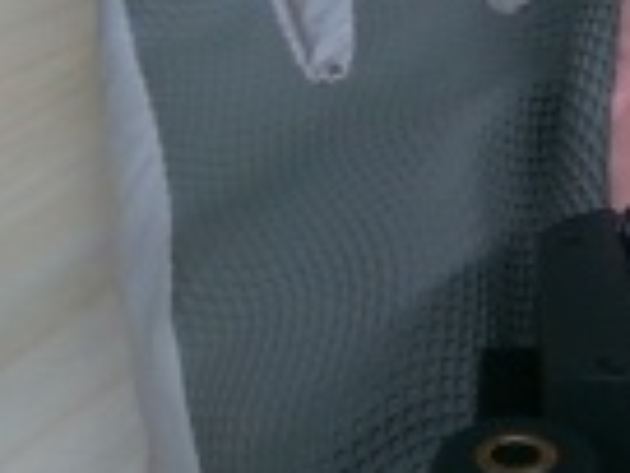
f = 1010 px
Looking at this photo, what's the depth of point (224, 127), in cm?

~17 centimetres

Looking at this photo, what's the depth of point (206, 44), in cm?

~17 centimetres

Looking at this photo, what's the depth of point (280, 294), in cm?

~15 centimetres

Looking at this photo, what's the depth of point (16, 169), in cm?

~17 centimetres

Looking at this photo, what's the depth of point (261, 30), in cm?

~17 centimetres

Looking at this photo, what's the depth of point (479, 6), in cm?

~17 centimetres

